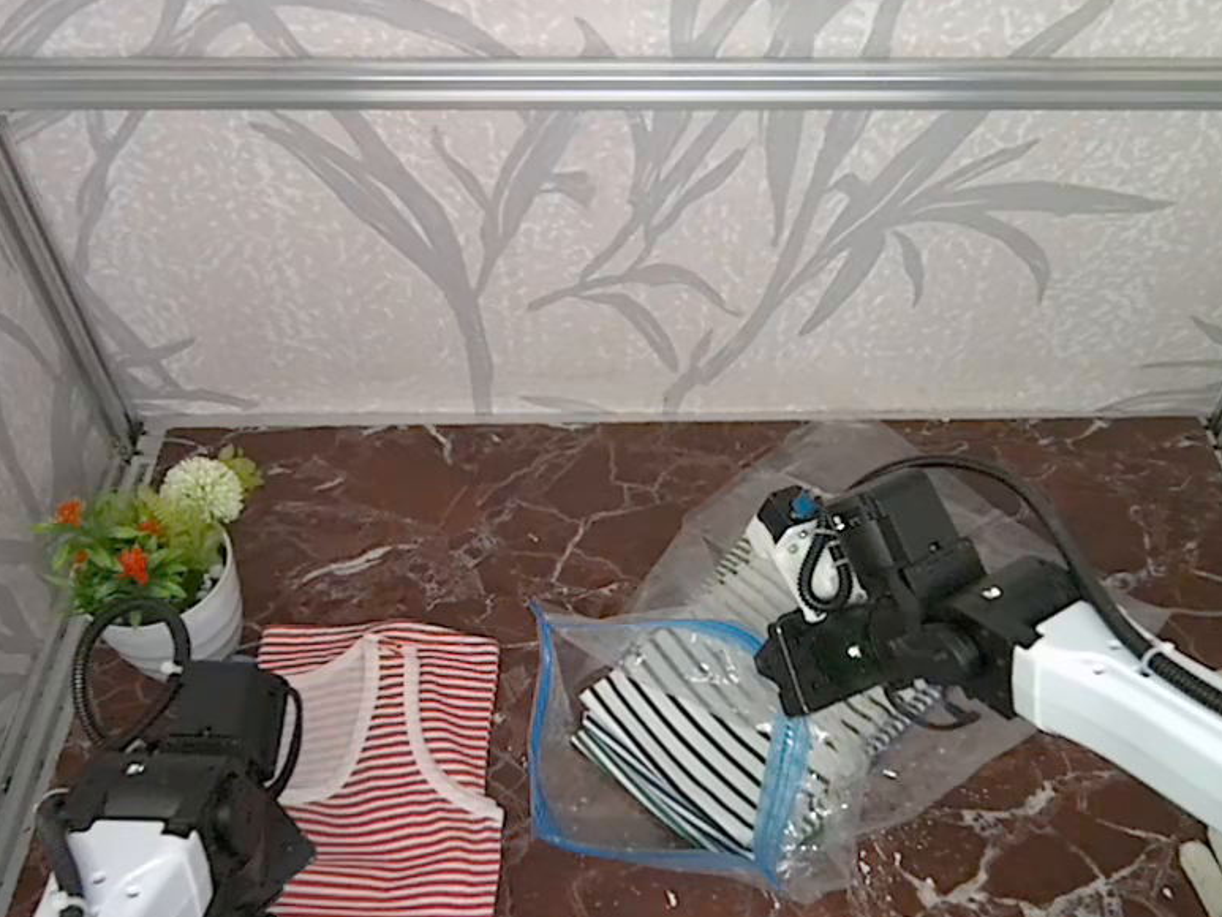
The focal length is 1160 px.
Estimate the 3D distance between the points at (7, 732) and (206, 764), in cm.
58.4
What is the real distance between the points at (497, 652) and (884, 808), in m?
0.36
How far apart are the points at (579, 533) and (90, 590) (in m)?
0.44
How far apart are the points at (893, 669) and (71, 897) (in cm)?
46.5
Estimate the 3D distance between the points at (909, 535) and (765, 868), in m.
0.26
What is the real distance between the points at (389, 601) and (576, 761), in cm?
24.8
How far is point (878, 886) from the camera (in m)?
0.91
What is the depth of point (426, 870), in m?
0.88
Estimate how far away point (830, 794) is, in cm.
94.7
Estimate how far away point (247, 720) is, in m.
0.68
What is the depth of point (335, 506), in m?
1.17
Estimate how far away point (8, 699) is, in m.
1.07
